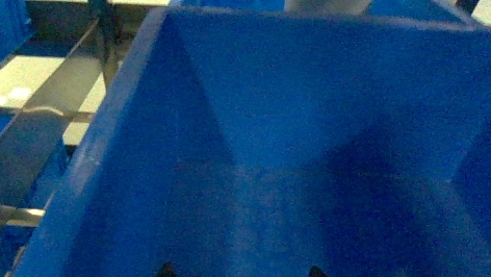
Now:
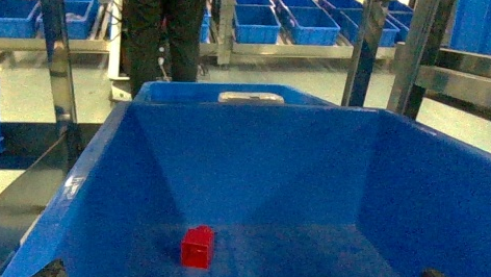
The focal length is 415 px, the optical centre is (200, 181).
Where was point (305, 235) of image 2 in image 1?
[382, 192]
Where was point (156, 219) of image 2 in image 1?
[198, 157]
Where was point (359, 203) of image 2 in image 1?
[462, 154]
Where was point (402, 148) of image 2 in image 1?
out of view
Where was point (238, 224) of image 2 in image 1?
[299, 168]
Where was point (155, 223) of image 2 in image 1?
[196, 161]
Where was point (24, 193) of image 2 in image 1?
[48, 105]
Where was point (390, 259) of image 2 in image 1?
out of view
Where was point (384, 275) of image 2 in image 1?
[482, 263]
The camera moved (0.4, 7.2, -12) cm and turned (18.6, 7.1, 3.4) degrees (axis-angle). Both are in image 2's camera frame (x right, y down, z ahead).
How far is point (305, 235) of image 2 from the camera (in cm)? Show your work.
Match in image 1: (382, 192)
Lens distortion: small
Corrected for the turn = (382, 192) rotated by (-18.6, -7.1, -3.4) degrees = (336, 319)
Disparity in y = 319 − 235 = 84 px
Pixels from centre = 319 − 181 = 138 px
Depth = (focal length × move down − pixels from centre × move ahead) / disparity = (415 × 7.2 − 138 × (-12)) / 84 = (2988 − (-1656)) / 84 = 4644 / 84 = 55.3 cm
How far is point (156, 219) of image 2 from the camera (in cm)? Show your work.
Match in image 1: (198, 157)
Lens distortion: small
Corrected for the turn = (198, 157) rotated by (-18.6, -7.1, -3.4) degrees = (148, 297)
Disparity in y = 297 − 219 = 78 px
Pixels from centre = 297 − 181 = 116 px
Depth = (focal length × move down − pixels from centre × move ahead) / disparity = (415 × 7.2 − 116 × (-12)) / 78 = (2988 − (-1392)) / 78 = 4380 / 78 = 56.2 cm
